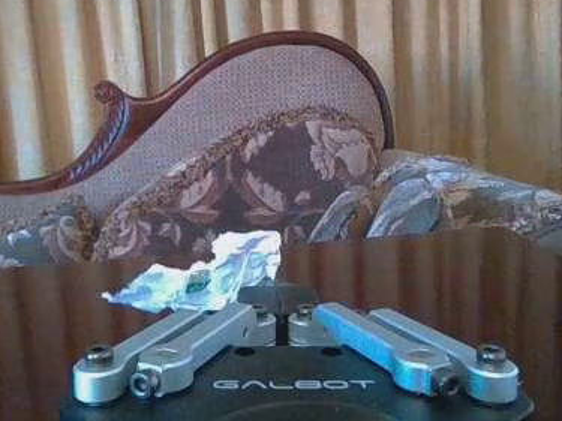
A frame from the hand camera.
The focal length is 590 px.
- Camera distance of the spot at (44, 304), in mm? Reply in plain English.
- In this image, the depth of the spot at (44, 304) is roughly 418 mm.
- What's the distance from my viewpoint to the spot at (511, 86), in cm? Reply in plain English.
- From where the picture was taken, the spot at (511, 86) is about 233.8 cm away.
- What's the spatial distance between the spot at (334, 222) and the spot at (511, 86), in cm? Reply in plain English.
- distance from the spot at (334, 222) to the spot at (511, 86) is roughly 155.6 cm
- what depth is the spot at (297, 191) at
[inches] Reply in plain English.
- Seen from the camera, the spot at (297, 191) lies at a depth of 55.6 in.
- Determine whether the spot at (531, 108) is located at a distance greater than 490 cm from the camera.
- Nope.
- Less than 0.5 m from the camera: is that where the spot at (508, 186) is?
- Nope.
